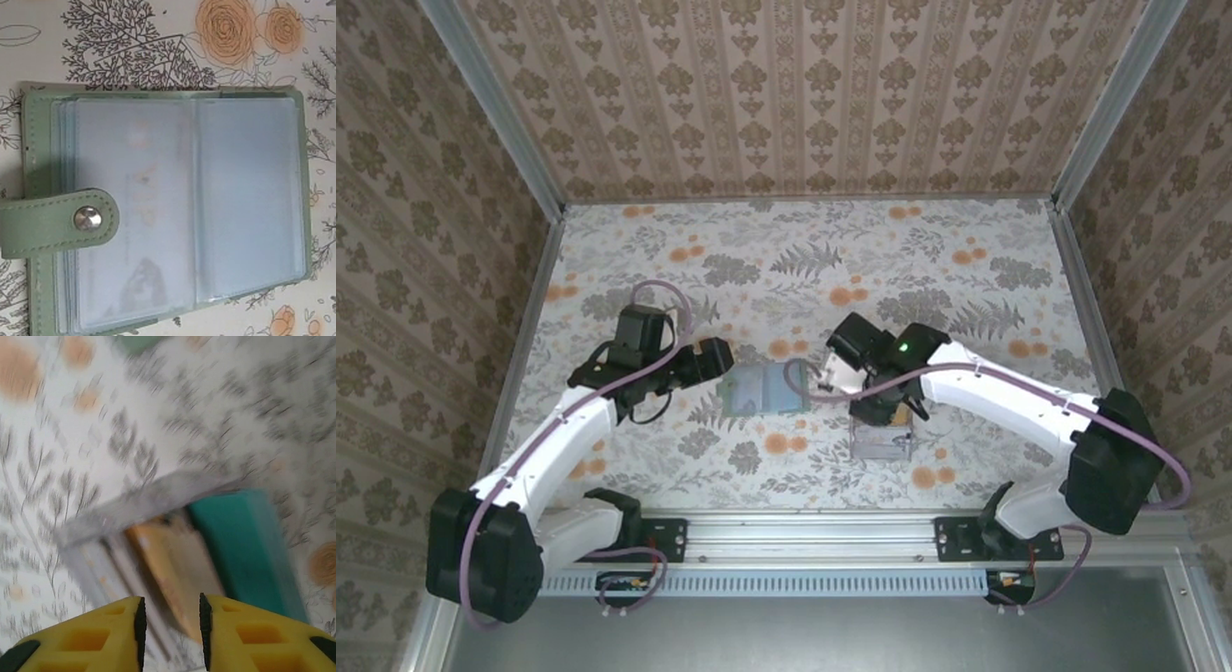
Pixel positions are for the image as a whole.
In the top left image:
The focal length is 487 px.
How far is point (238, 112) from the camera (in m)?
0.241
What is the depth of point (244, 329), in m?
0.248
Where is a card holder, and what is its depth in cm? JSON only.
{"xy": [167, 209], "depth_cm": 21.7}
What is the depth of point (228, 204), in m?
0.235
